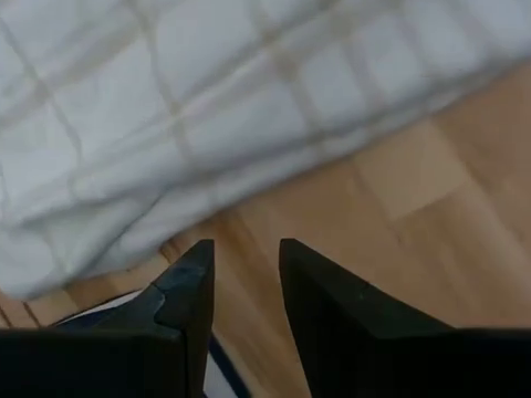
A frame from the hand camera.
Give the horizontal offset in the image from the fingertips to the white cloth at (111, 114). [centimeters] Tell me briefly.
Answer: Around 7.3 centimeters to the left.
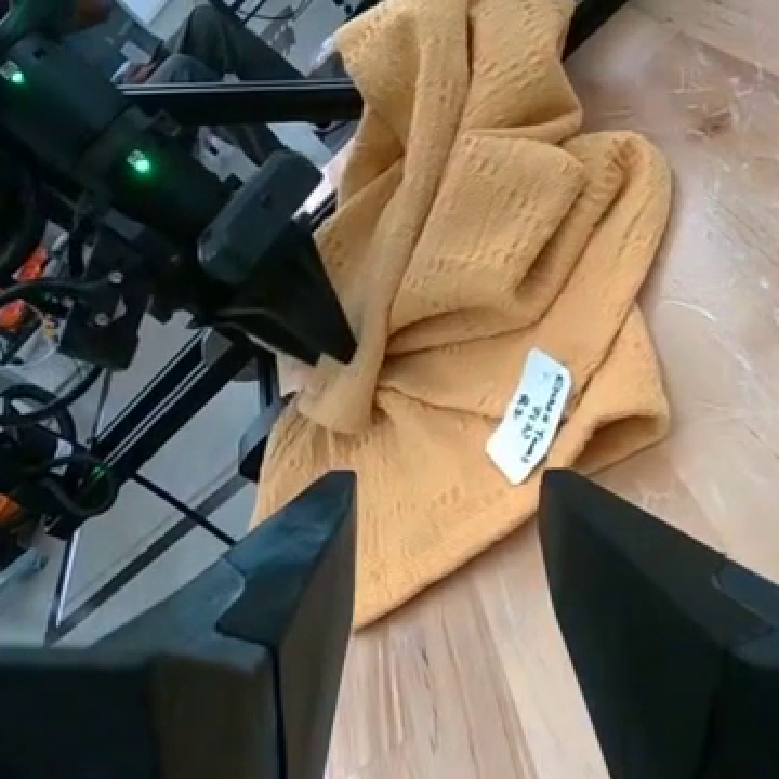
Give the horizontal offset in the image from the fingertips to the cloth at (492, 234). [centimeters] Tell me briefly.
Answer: Around 3.6 centimeters to the right.
